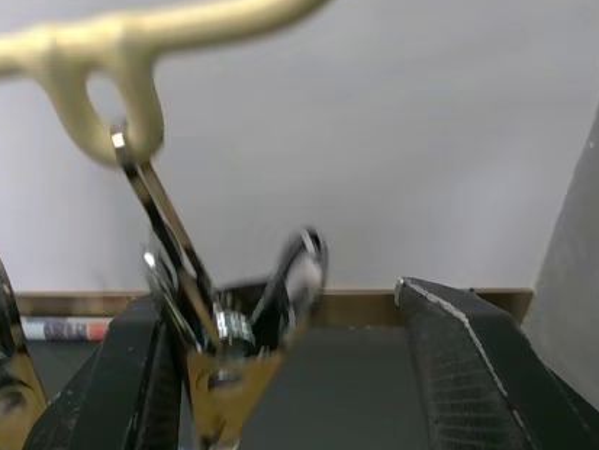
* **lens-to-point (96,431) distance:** 6.2 cm.
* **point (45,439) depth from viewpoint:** 6.3 cm.
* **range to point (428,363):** 9.2 cm.
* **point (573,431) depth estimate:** 6.6 cm.
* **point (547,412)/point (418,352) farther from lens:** Point (418,352).
